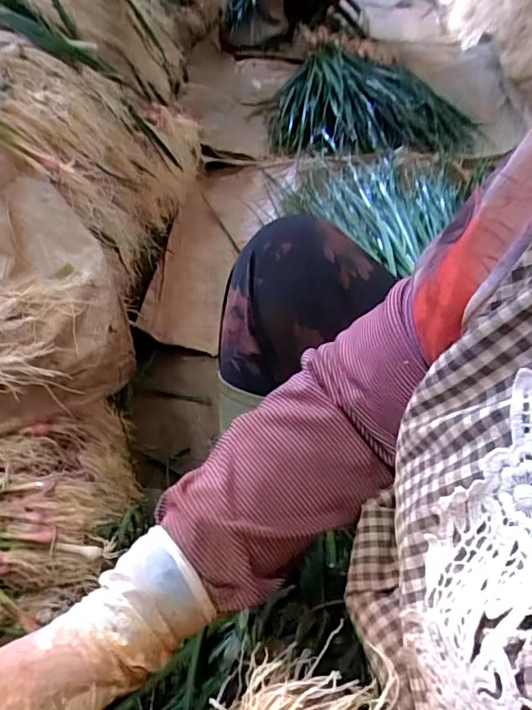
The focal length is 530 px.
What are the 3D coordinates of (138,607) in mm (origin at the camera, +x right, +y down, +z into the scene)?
(-66, 131, 276)

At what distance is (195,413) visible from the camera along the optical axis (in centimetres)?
78.0

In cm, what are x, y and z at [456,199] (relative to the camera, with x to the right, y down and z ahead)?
(37.2, -30.4, 103.5)

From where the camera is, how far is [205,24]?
1.040 metres

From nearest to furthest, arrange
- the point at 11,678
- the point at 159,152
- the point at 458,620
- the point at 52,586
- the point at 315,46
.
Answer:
the point at 458,620, the point at 11,678, the point at 52,586, the point at 159,152, the point at 315,46

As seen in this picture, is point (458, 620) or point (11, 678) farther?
point (11, 678)

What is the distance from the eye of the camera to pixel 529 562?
17.8 cm

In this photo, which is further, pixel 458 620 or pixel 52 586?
pixel 52 586

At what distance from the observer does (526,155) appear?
19.3 centimetres

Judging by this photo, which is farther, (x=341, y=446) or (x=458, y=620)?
(x=341, y=446)

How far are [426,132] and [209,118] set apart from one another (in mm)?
472

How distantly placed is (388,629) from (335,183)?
0.883 m

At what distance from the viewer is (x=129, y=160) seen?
0.662m

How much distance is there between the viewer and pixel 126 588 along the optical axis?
0.921 ft

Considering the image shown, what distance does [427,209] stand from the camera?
0.989 meters

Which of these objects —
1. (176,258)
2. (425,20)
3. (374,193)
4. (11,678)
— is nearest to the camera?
(11,678)

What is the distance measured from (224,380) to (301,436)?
19.0 centimetres

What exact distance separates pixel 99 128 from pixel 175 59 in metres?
0.532

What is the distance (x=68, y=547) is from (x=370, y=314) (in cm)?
31.7

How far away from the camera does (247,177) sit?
1050 mm

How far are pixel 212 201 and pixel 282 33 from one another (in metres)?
0.537

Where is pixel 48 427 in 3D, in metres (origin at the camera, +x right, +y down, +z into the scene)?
(-0.195, 0.065, 0.474)

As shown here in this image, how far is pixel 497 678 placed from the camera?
16.2cm
